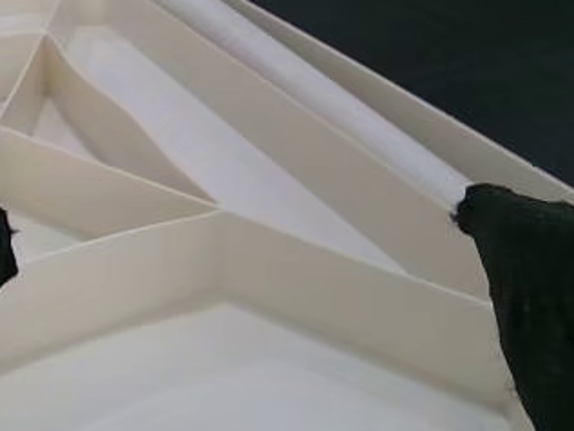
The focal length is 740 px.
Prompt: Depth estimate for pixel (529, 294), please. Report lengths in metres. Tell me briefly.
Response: Somewhere near 0.094 meters.

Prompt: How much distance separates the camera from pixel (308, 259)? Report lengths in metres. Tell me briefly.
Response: About 0.249 meters.

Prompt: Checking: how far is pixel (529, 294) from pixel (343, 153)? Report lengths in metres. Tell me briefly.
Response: Somewhere around 0.223 meters.

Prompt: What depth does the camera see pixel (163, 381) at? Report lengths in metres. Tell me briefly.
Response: I'd estimate 0.226 meters.

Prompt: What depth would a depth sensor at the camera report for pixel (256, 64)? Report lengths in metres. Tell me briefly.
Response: It's about 0.359 meters away.

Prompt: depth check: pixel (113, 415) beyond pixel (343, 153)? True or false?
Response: false

